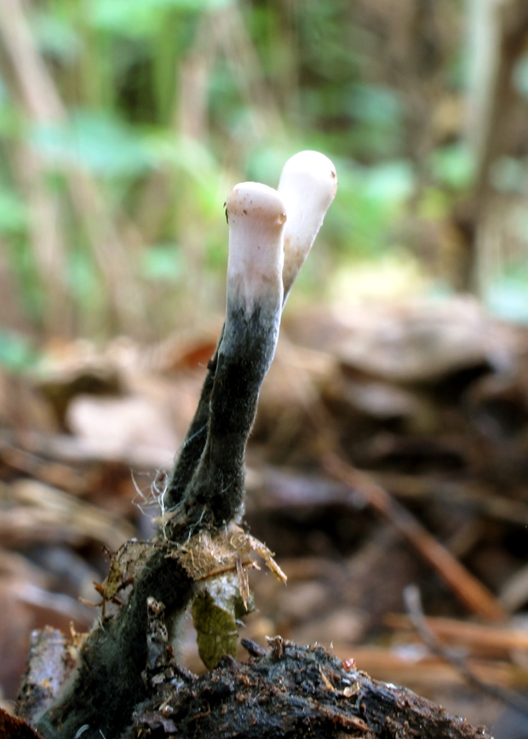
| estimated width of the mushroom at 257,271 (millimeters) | 7 |
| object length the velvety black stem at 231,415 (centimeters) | 2.3 |
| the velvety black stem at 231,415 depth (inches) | 4.2 |
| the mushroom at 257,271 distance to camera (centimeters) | 10.4 |
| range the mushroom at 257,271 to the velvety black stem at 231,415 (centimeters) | 1.5 |
